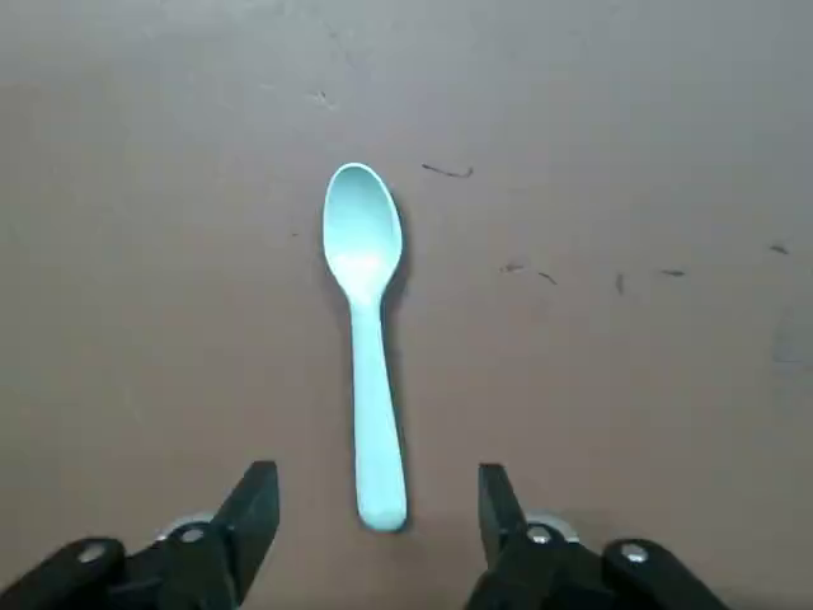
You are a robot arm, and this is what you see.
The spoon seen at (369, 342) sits 7 centimetres from the gripper's fingertips.
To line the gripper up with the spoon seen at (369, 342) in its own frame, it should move 1 centimetre to the left and 3 centimetres up.
